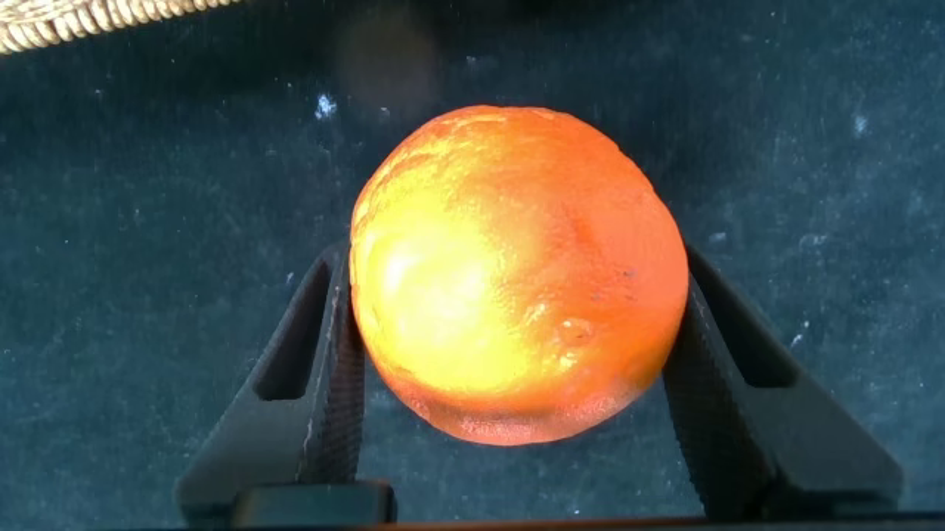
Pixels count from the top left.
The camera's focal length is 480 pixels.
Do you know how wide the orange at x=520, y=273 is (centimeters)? I'd say 6.3cm.
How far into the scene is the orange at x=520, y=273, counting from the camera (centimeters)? I'd estimate 7.6cm.
